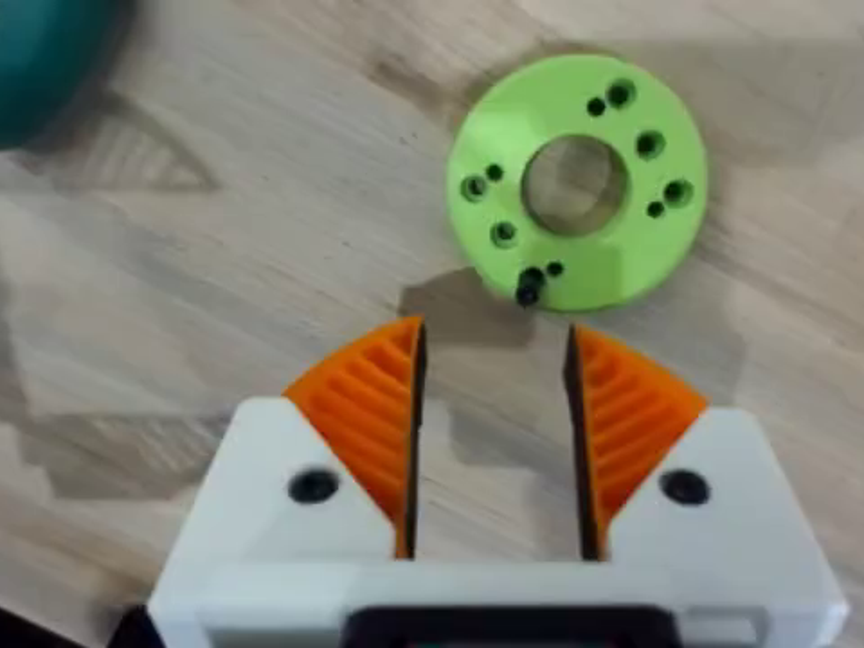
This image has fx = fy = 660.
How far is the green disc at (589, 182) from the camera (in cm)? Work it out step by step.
True span ≈ 8.9 cm
Endpoints: (447, 182), (706, 182)
Apparent span = 706 - 447 = 259 px
Distance = focal length * true span / apparent span = 660 * 8.9 / 259 = 22.7 cm
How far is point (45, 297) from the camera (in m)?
0.279
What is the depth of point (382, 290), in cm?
26.4
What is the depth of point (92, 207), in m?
0.265
